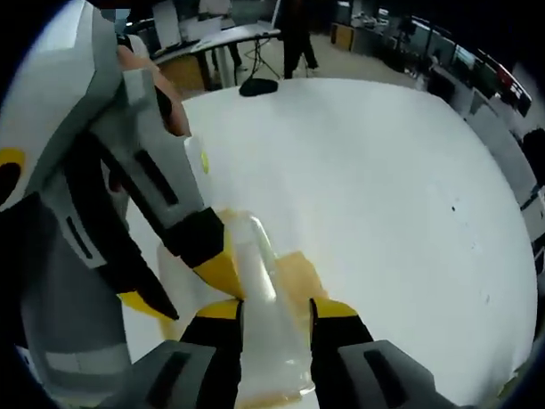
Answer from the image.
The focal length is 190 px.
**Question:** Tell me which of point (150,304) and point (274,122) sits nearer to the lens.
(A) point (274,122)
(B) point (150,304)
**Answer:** B

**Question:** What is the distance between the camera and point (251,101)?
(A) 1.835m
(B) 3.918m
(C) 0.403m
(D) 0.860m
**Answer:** C

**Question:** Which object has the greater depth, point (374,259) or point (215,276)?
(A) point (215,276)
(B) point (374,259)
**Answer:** B

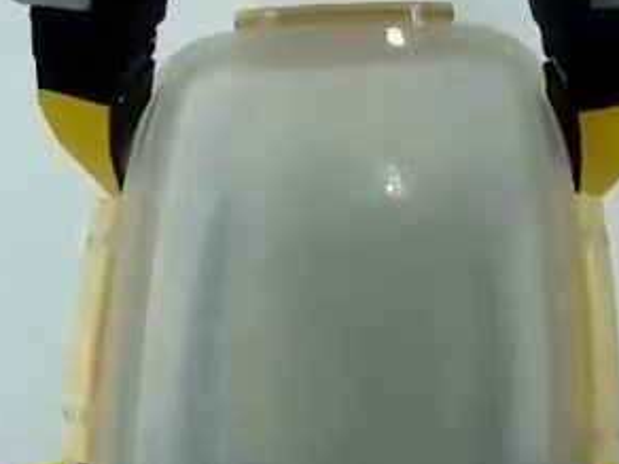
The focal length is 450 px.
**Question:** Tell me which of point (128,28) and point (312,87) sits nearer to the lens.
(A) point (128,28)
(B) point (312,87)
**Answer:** A

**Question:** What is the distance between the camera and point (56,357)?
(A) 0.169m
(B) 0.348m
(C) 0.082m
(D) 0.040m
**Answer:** A

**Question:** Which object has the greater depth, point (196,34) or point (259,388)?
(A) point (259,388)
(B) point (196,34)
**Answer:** B

